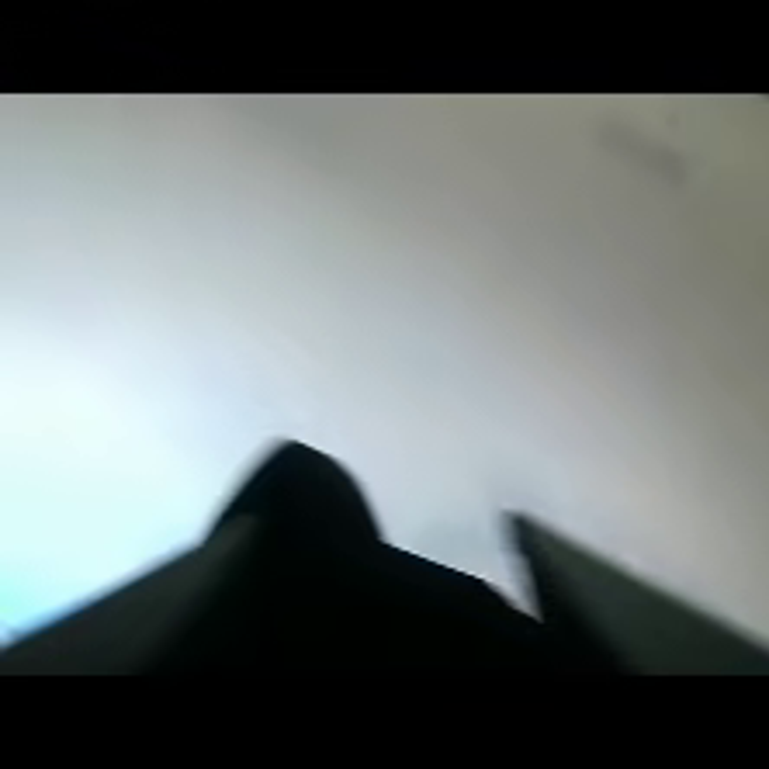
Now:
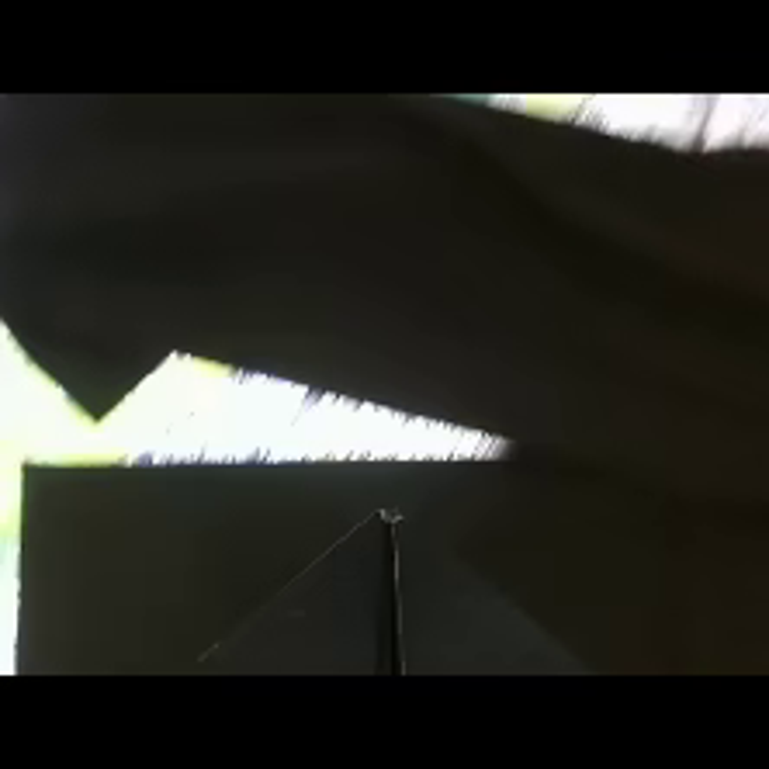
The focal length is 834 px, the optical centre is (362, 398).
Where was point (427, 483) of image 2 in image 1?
out of view
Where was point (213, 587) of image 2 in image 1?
out of view
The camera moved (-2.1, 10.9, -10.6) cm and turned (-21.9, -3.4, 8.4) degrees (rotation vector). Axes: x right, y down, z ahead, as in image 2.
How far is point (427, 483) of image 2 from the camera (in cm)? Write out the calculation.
Same point in image 1: out of view, so can't triangulate
Estimated depth ≈ 41.8 cm
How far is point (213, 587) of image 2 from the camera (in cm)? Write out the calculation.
Same point in image 1: out of view, so can't triangulate
Estimated depth ≈ 39.3 cm
